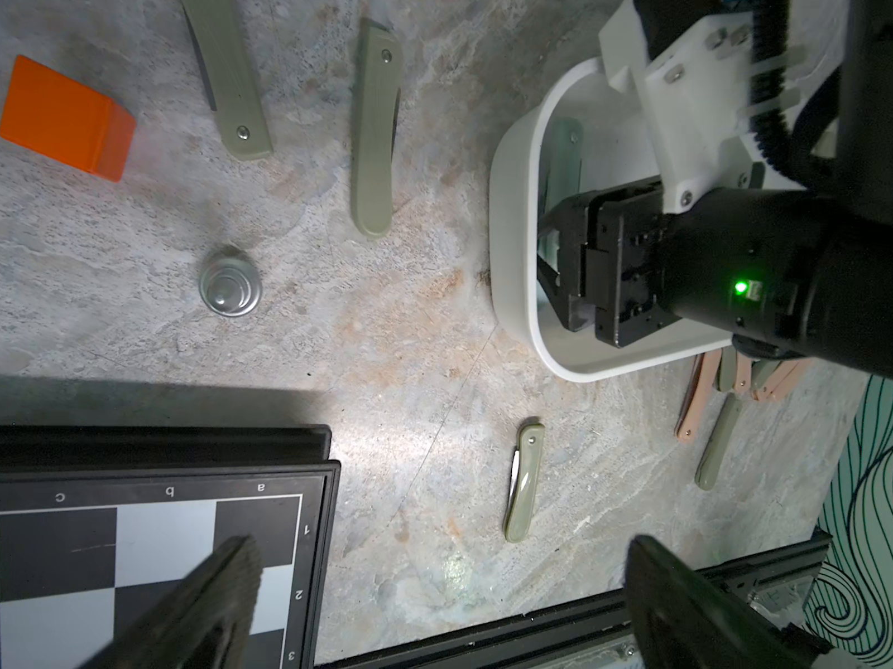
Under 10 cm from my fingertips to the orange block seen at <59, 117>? no
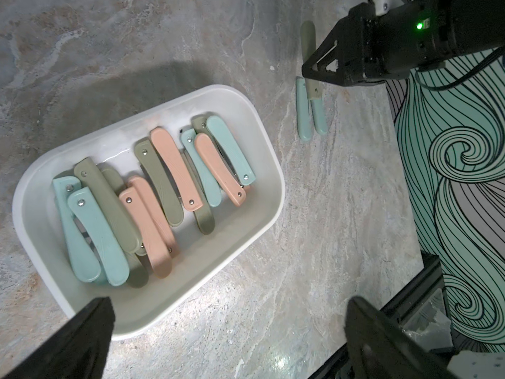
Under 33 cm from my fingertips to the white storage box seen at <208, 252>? yes
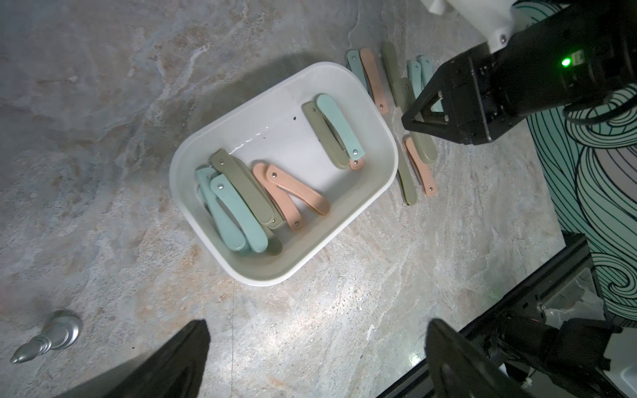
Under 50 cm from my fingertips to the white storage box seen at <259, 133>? yes
